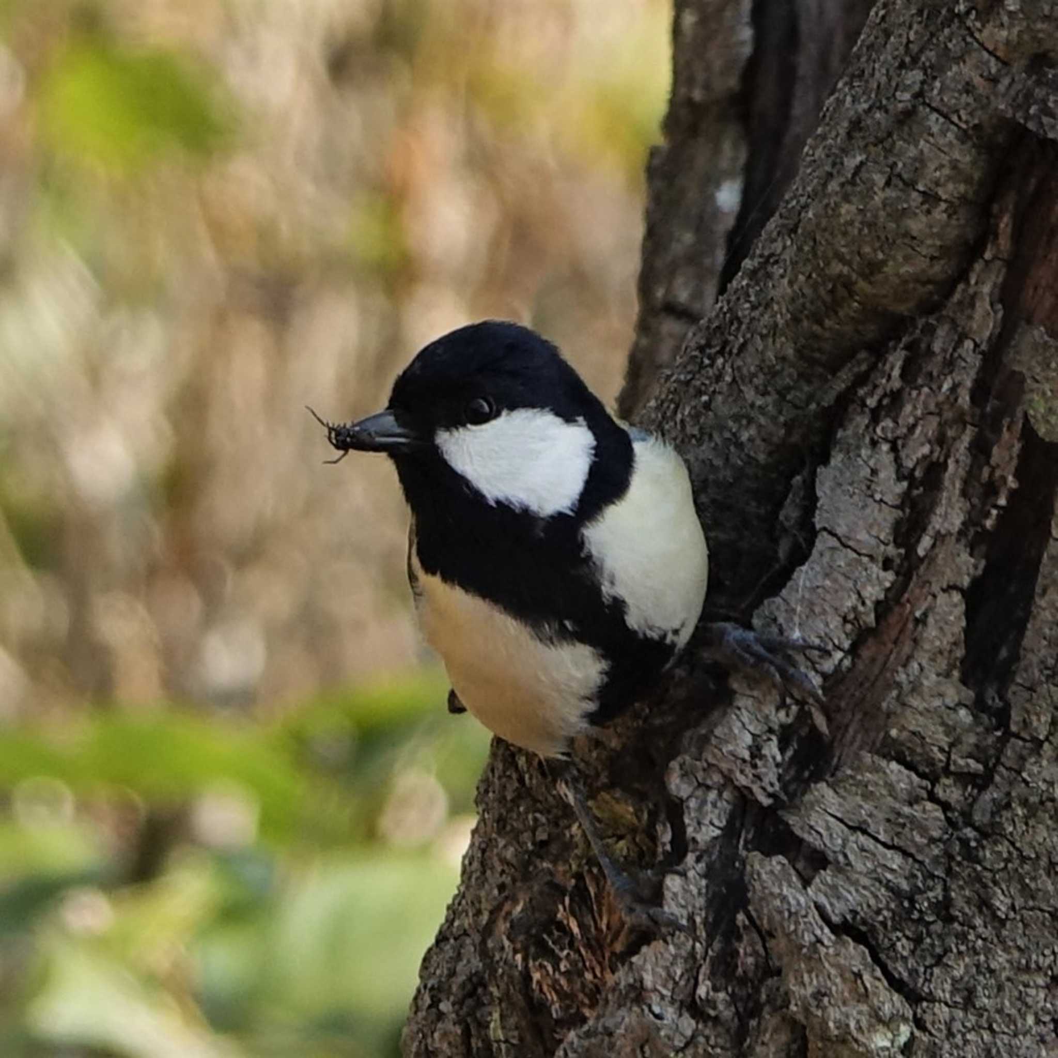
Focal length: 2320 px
### What depth does the camera see the bird at in cm?
25.0cm

